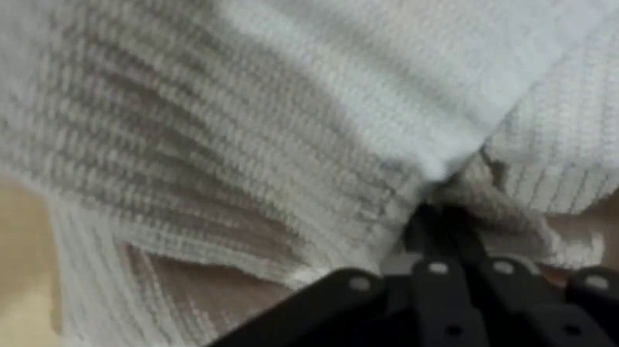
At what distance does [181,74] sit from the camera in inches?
5.99

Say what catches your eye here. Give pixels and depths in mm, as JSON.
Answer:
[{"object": "towel", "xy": [211, 119], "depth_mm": 156}]

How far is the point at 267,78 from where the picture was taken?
0.155 meters

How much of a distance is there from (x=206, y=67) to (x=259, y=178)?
0.033 meters

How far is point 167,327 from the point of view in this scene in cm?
16.4

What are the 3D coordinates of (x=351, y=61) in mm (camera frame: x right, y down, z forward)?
(11, -30, 153)

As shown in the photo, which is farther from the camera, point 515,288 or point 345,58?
point 345,58

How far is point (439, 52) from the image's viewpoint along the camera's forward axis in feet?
0.495

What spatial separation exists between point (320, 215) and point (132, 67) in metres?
0.064

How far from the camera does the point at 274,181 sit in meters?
0.162

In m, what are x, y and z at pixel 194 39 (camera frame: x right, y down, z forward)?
(-0.030, -0.035, 0.150)

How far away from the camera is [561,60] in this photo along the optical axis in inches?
5.93

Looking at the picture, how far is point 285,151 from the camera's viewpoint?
160mm

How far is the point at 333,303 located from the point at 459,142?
0.067m

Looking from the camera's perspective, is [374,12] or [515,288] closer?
[515,288]

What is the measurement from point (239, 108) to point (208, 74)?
1.2 centimetres

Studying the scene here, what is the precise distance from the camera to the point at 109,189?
0.154 meters
